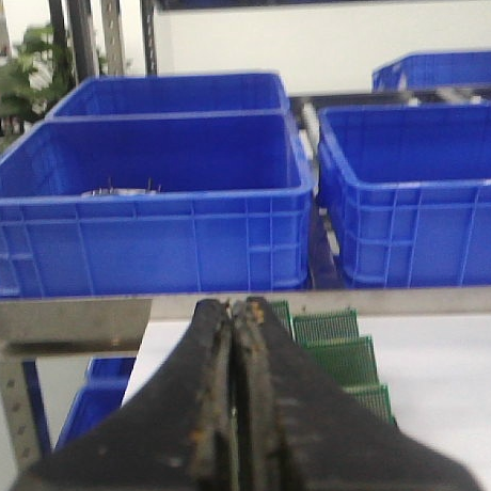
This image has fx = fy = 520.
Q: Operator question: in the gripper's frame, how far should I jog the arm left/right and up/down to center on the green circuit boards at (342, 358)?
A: 9.9 centimetres right / 19.8 centimetres down.
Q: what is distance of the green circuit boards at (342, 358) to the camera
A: About 44.6 centimetres.
